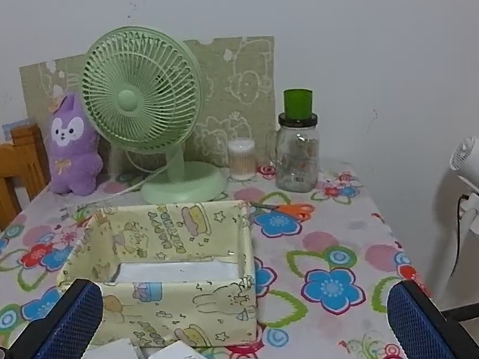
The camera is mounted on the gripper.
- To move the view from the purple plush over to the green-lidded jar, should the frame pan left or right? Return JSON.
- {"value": "right"}
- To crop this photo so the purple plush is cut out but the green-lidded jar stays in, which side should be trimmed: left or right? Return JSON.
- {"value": "left"}
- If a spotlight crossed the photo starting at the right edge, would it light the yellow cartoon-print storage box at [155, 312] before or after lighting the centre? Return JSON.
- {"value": "after"}
